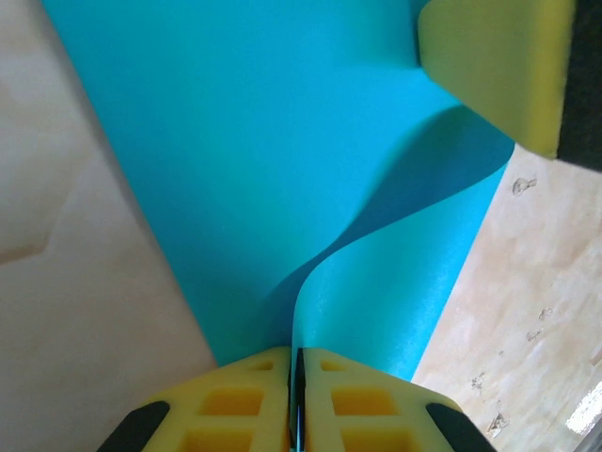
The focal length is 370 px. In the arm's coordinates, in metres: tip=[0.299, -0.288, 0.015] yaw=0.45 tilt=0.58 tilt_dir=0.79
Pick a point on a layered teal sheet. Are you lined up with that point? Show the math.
Layered teal sheet: pixel (297, 164)
Going straight down, the gripper lands at: (295, 361)
Error right in the picture ~ -0.002 m
Error up in the picture ~ 0.050 m
Picture right, in the arm's axes = (cos(yaw), sin(yaw)) = (cos(0.45), sin(0.45)) = (0.900, 0.435)
Picture up, in the arm's axes = (-sin(yaw), cos(yaw)) = (-0.435, 0.900)
Move = error right * picture right + error up * picture up = -0.002 * (0.900, 0.435) + 0.050 * (-0.435, 0.900) = (-0.024, 0.044) m
New position = tip + move = (0.299, -0.288) + (-0.024, 0.044) = (0.275, -0.244) m
Length of the move = sqrt((-0.024)**2 + 0.044**2) = 0.050 m
Lined up (within 0.02 m)? 0.050 >= 0.02, so no
